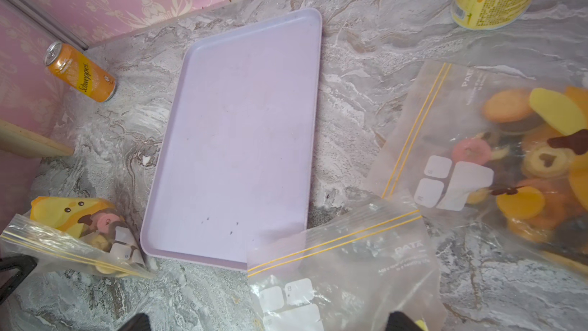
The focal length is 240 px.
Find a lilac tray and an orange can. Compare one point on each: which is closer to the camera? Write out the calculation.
Lilac tray: at (230, 192), depth ≈ 35.6 cm
Orange can: at (67, 63), depth ≈ 47.0 cm
Compare the depths: 35.6 < 47.0
Answer: lilac tray
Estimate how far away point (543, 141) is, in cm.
20.8
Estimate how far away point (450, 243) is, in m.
0.239
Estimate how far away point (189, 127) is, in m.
0.427
